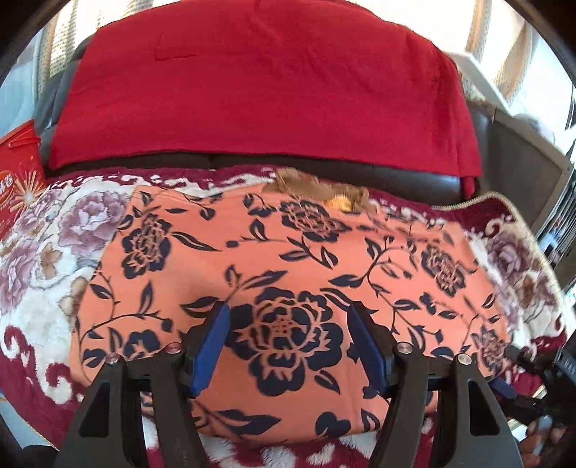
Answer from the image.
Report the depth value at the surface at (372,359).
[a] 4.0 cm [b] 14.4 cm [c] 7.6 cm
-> c
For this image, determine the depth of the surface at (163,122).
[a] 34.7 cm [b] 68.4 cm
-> a
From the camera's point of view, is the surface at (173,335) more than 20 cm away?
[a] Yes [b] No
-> b
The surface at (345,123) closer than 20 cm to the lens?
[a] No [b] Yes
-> a
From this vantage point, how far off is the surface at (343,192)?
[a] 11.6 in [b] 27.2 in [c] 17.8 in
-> a
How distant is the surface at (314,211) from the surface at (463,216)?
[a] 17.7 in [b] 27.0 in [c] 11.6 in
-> a
